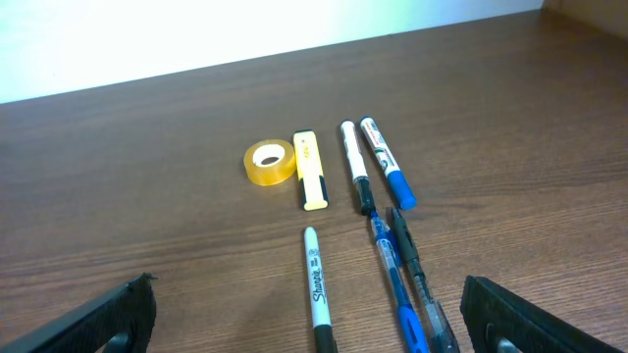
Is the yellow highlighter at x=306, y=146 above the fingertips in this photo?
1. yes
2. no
1. yes
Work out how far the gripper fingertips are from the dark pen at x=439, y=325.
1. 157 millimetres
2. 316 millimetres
1. 157 millimetres
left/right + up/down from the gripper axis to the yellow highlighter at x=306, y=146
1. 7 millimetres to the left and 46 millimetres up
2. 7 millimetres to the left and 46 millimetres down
2. 7 millimetres to the left and 46 millimetres down
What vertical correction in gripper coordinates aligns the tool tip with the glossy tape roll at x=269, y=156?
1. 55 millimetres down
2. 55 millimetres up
1. 55 millimetres down
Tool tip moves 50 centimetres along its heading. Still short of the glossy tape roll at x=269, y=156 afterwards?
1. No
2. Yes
1. No
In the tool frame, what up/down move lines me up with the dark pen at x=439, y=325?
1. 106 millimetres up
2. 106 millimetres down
2. 106 millimetres down
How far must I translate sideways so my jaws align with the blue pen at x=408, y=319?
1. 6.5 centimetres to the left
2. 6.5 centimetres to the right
2. 6.5 centimetres to the right
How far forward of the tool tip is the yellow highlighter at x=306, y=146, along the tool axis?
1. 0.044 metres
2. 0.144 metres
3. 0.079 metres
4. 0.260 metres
4. 0.260 metres
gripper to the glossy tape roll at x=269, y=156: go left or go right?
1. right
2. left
2. left
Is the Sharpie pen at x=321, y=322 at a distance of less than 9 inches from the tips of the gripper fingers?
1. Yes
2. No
1. Yes
